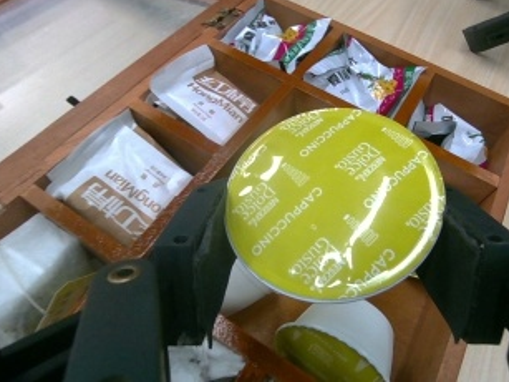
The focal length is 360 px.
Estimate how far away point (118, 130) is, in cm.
18.3
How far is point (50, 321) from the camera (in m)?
0.137
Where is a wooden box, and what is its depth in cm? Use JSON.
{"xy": [426, 351], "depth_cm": 15.5}
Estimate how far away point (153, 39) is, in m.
0.287
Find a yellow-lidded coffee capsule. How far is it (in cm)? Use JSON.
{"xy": [337, 196], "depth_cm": 8.8}
